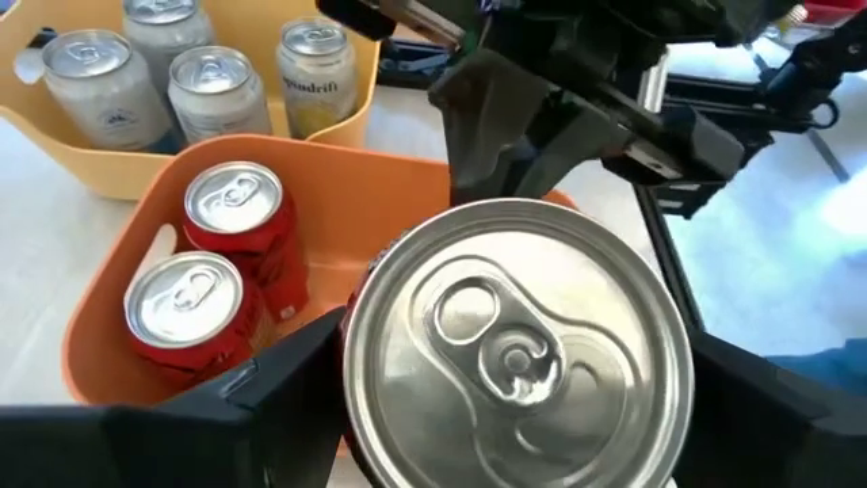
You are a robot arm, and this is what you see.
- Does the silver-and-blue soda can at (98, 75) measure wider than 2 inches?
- Yes
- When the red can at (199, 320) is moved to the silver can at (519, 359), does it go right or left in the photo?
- Right
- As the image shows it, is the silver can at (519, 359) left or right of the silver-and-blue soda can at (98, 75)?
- Right
